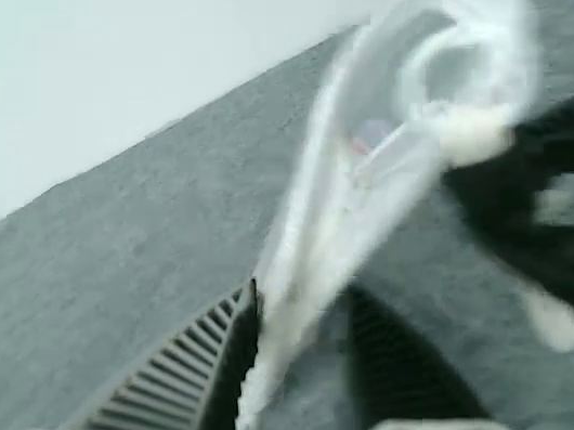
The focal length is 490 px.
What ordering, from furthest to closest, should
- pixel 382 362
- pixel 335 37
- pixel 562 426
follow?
pixel 335 37
pixel 562 426
pixel 382 362

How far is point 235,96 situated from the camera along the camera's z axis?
0.47 metres

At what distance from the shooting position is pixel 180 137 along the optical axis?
0.46 m

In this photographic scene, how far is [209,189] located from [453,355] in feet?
0.81

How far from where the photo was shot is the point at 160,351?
9.7 centimetres

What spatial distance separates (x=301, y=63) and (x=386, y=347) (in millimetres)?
406

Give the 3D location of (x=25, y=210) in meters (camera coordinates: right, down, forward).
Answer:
(-0.255, -0.004, 0.485)

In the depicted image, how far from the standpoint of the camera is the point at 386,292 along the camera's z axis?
272mm

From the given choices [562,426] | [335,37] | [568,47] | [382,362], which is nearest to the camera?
[382,362]

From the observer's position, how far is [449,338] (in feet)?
0.81

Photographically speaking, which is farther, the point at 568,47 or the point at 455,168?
the point at 568,47

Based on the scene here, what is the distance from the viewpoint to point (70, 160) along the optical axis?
1.630 ft

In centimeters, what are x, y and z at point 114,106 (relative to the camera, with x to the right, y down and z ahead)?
(-16.7, -10.5, 48.0)

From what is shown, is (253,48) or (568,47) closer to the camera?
(568,47)

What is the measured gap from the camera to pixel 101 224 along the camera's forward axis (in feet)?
1.43

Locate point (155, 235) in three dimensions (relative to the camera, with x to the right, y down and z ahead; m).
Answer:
(-0.109, 0.017, 0.407)

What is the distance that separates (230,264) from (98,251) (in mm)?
130

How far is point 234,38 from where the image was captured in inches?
18.76

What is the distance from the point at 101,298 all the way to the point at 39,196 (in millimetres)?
165

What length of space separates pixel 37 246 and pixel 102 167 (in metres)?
0.09

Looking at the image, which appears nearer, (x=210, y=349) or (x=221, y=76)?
(x=210, y=349)

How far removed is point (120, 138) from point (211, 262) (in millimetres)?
202

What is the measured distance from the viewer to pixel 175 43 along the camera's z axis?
18.17 inches
